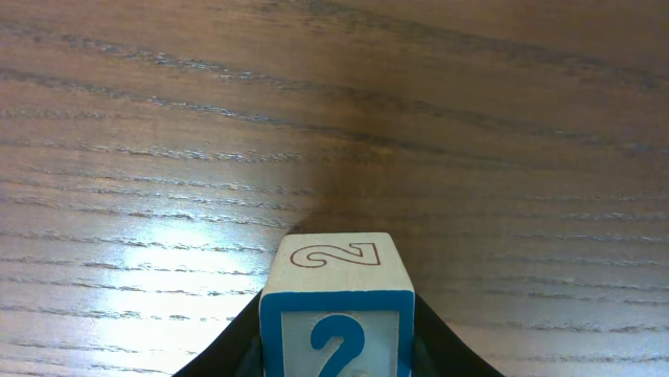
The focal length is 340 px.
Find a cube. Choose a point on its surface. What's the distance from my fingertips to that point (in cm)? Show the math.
Where the fingertips would meet: pixel (330, 311), depth ≈ 9.5 cm
Cube: pixel (338, 298), depth ≈ 6.8 cm
Ahead = object depth − fingertip depth = 6.8 − 9.5 = -2.7 cm
Right of the fingertips ≈ 0.2 cm
Down from the fingertips ≈ -1.2 cm
Distance = √(ahead² + right² + down²) = √((-2.7)² + 0.2² + (-1.2)²) = 3.0 cm
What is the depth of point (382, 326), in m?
0.07
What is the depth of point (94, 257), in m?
0.10
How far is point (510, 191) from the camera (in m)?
0.09
